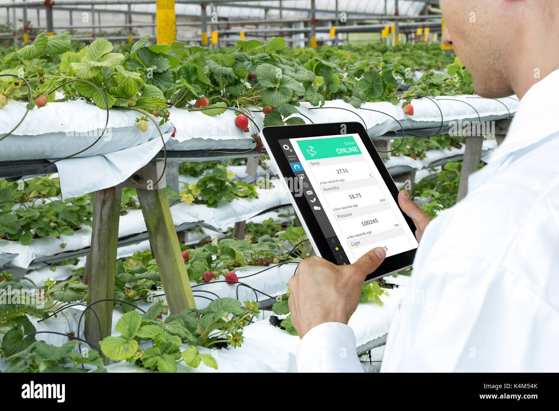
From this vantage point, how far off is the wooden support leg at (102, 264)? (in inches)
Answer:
72.2 in
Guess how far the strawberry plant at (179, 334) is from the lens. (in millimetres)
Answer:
1524 mm
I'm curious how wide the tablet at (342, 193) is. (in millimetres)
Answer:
174 mm
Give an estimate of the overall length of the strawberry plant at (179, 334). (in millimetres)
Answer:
313 mm
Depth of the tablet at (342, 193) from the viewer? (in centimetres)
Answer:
133.6 cm
